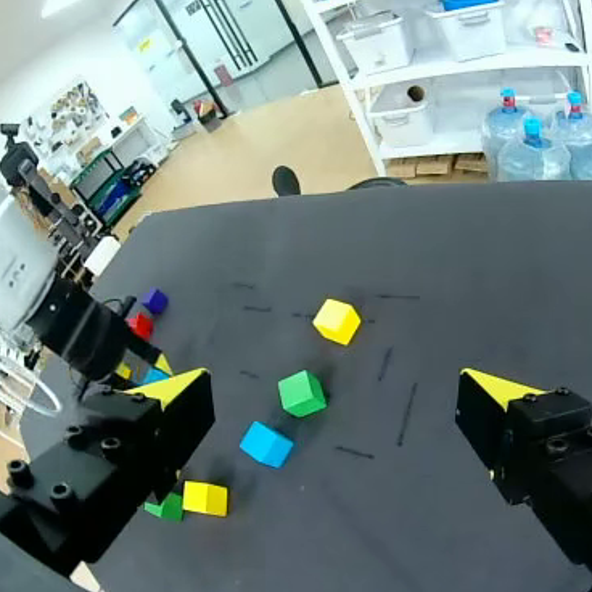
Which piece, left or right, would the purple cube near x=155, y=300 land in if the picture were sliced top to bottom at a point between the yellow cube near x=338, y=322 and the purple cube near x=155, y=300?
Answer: left
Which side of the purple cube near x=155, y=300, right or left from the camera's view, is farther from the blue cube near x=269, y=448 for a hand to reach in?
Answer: left
